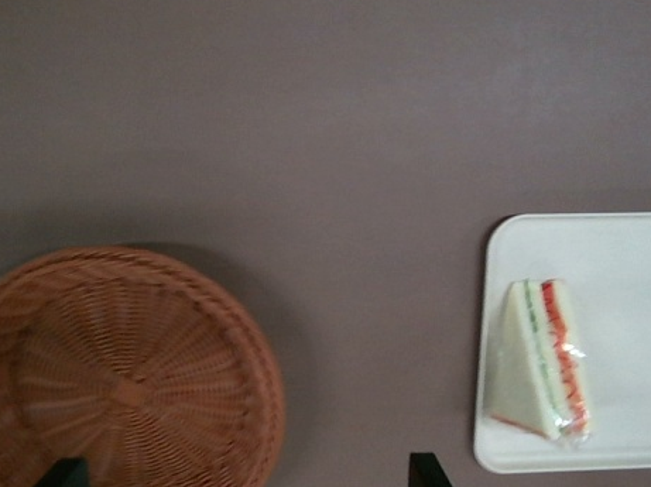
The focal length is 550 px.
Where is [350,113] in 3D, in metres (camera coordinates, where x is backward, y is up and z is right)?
(-0.484, 0.112, 0.022)

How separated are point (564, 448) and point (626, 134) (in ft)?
1.03

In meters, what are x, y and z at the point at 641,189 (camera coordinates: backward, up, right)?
(-0.506, 0.049, 0.289)

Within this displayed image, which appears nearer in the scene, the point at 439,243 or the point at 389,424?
the point at 439,243

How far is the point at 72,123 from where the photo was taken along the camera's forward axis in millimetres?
476

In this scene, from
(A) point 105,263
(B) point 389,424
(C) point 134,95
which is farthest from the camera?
(B) point 389,424

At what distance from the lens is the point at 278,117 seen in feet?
1.58

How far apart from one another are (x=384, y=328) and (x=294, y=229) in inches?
5.05

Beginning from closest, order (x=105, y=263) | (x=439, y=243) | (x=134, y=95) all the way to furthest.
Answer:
(x=105, y=263)
(x=134, y=95)
(x=439, y=243)

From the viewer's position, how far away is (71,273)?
0.46m

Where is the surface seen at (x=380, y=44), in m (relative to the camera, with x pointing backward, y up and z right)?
(-0.474, 0.168, 0.046)

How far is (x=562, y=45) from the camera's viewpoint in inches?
18.91

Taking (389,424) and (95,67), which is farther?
(389,424)

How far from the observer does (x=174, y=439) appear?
0.52m

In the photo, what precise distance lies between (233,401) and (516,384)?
0.27 metres

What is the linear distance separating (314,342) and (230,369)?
8.2 cm

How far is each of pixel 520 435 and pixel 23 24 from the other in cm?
59.1

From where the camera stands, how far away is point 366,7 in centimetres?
46.9

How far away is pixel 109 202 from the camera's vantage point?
0.49 m

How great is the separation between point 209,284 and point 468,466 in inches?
12.99

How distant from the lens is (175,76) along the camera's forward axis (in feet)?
1.55

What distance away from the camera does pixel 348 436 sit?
54.2 cm

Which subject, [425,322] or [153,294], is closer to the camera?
[153,294]
